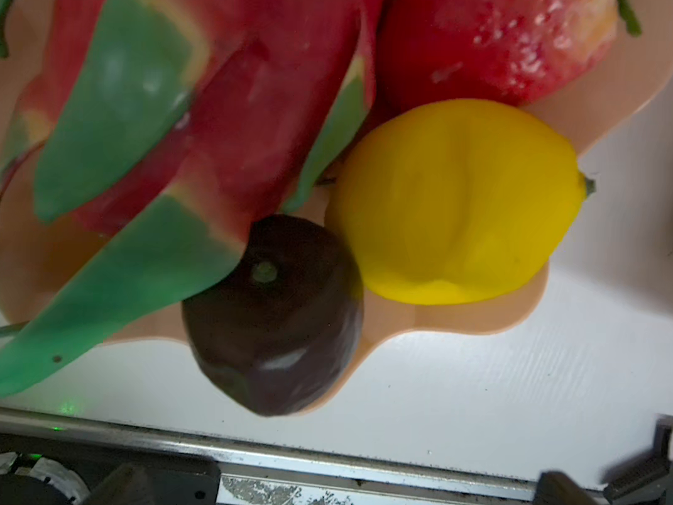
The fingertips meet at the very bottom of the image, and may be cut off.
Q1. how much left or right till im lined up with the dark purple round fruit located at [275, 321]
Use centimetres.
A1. Left: 1.9cm.

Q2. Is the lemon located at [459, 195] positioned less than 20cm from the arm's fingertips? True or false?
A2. True.

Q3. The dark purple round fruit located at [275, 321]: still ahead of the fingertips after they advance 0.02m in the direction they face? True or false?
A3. True.

